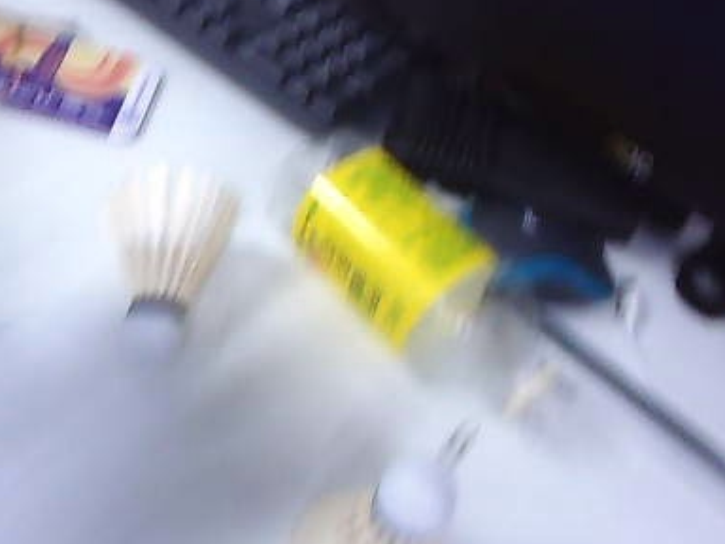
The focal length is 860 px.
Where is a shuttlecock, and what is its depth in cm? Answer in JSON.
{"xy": [170, 214], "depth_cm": 38.8}
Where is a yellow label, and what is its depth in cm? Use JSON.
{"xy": [370, 229], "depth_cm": 39.5}
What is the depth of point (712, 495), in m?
0.402
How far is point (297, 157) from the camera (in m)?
0.494
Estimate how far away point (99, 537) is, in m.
0.337
